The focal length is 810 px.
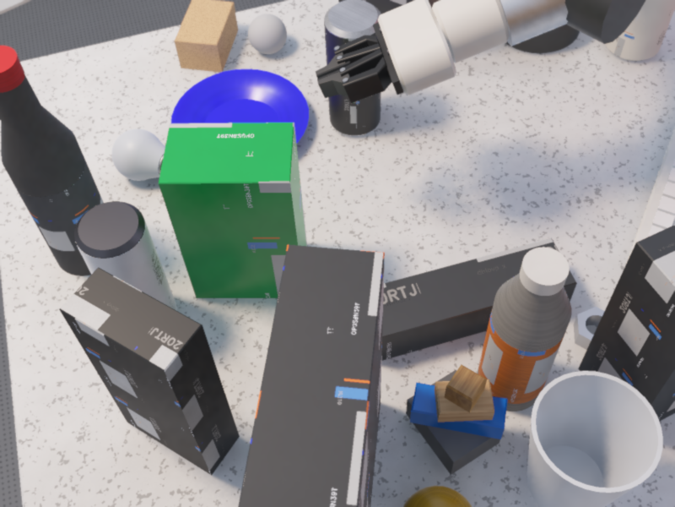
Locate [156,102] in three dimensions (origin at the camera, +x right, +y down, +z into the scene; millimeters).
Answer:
(-194, -161, 871)

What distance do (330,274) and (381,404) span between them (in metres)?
0.22

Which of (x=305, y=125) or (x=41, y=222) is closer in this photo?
(x=41, y=222)

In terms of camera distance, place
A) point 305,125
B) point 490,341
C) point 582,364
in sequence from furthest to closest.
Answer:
point 305,125 → point 582,364 → point 490,341

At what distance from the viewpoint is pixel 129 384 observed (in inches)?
21.97

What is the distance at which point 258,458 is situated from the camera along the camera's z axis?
417mm

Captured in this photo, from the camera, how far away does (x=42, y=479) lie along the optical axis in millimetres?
635

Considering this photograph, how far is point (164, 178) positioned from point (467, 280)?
10.30 inches

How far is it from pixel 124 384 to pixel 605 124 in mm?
547

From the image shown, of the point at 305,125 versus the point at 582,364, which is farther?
the point at 305,125

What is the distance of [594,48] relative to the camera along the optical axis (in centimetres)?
89.7

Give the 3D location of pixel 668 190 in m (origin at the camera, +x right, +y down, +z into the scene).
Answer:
(0.309, -0.059, 0.758)

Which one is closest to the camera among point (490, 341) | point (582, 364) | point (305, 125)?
point (490, 341)

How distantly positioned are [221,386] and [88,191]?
0.22 metres

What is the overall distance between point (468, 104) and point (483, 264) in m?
0.23

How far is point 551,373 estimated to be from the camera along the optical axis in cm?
67.4

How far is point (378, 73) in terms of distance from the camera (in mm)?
633

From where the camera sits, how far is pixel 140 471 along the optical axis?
636 millimetres

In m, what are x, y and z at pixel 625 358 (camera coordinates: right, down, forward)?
(0.212, 0.077, 0.597)

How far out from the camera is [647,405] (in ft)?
1.80

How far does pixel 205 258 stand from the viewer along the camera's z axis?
674 millimetres

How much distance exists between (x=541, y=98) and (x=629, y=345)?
0.35 meters

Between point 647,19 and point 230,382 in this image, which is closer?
point 230,382
